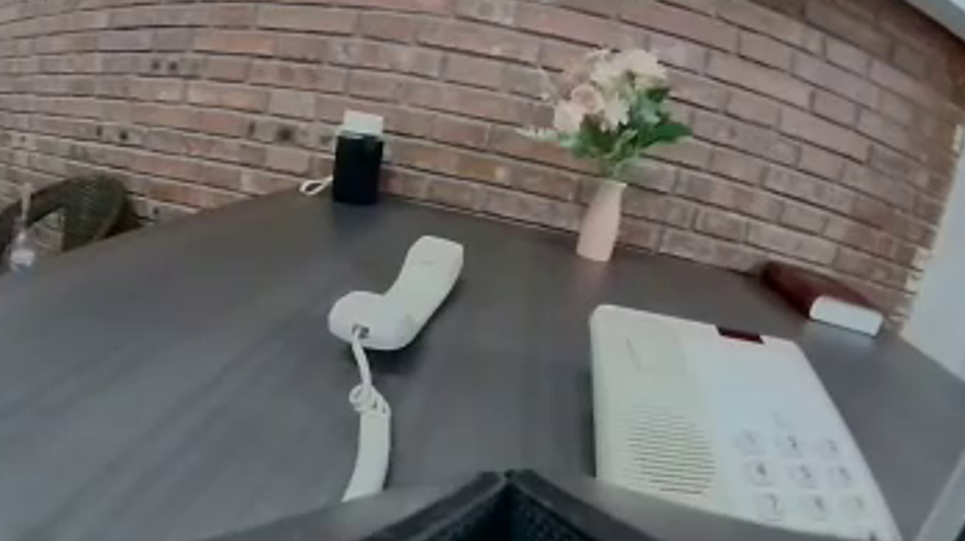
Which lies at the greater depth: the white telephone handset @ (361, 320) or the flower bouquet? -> The flower bouquet lies farther out.
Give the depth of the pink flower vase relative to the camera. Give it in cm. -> It's 65.6 centimeters away.
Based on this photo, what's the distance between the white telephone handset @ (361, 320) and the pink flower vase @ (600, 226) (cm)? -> My estimate is 48.2 centimeters.
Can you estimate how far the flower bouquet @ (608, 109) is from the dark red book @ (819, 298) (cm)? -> I get 46.6 centimeters.
